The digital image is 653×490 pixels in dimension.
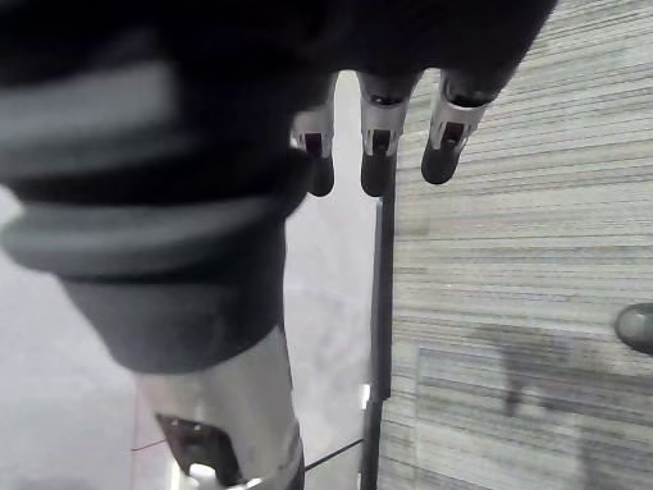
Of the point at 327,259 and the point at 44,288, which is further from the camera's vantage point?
the point at 327,259

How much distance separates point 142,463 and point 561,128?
0.684m

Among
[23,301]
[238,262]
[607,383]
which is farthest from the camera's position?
[607,383]

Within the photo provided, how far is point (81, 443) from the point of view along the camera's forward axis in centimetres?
30.5

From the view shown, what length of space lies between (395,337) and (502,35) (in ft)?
2.217

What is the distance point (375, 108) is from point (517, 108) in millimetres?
599

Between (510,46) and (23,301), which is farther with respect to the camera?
(23,301)

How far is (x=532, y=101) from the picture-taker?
2.025 ft

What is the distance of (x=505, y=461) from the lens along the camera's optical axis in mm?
546

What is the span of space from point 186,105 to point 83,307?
0.110 ft

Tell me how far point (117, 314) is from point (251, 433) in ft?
0.113

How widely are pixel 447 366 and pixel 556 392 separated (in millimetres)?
161

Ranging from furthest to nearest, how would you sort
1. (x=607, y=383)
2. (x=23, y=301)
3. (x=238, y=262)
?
(x=607, y=383), (x=23, y=301), (x=238, y=262)

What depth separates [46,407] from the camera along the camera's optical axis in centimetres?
28.8

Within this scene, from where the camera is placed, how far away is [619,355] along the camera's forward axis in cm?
48.9

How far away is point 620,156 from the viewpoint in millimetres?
531

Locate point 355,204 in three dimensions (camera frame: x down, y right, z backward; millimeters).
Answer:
(-67, 48, -647)

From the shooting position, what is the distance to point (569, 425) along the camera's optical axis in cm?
50.7

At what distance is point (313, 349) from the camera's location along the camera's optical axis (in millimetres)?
548

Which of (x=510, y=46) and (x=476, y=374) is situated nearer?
(x=510, y=46)

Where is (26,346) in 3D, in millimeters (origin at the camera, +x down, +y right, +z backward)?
(74, -219, -281)

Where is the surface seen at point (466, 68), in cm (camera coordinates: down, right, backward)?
(-2.9, 2.3, -6.6)

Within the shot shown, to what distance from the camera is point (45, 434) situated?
0.286 m
